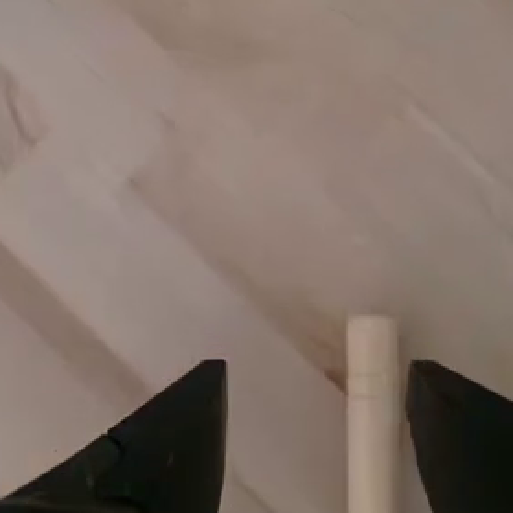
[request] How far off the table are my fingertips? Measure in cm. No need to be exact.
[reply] ~10 cm
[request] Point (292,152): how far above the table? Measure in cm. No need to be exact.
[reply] ~0 cm
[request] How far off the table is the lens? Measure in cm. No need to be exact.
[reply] ~21 cm
